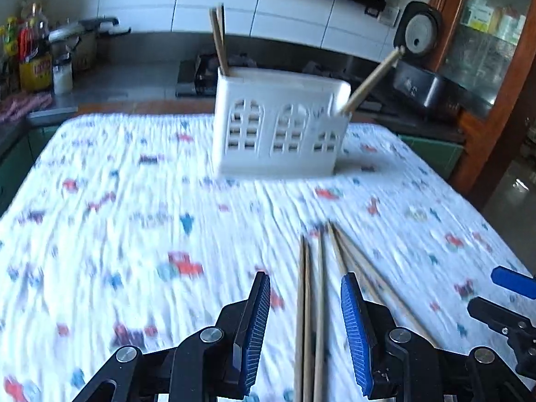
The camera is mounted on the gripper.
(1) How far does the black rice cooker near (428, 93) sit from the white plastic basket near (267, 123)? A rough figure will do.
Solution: My estimate is 36 in.
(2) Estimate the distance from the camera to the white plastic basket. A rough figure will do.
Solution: Approximately 14 in.
